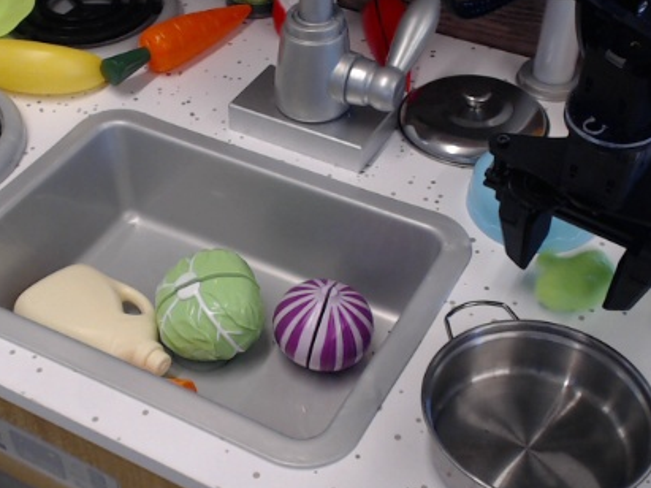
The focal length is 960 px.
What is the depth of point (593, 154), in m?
0.387
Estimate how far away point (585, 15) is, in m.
0.352
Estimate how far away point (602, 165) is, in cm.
38.8
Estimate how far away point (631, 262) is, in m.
0.417
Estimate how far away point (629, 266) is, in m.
0.420
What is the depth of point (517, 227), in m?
0.446
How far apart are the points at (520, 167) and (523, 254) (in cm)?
5.9
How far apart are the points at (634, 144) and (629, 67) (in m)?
0.035
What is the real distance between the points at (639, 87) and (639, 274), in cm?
10.3
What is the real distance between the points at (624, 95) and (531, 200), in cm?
8.8
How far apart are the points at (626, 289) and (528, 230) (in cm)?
5.2
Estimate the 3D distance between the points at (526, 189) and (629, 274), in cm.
5.9
